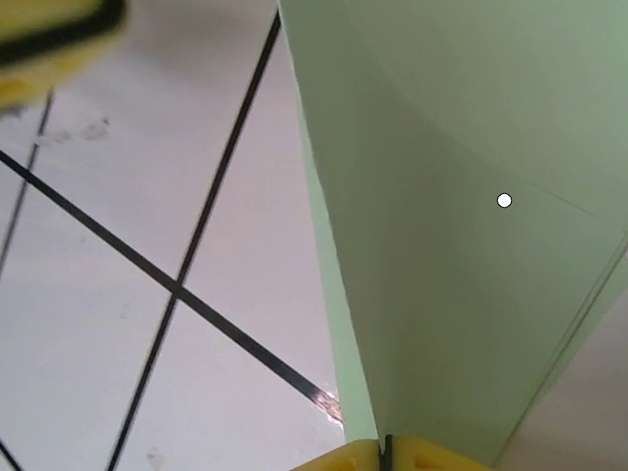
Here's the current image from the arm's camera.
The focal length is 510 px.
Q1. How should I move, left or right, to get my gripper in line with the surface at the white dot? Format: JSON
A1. {"answer": "right"}

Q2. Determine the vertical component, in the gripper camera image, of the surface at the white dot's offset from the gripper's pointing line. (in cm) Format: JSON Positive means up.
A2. {"up_cm": 4.1}

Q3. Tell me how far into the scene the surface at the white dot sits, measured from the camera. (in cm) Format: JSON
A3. {"answer_cm": 10.4}

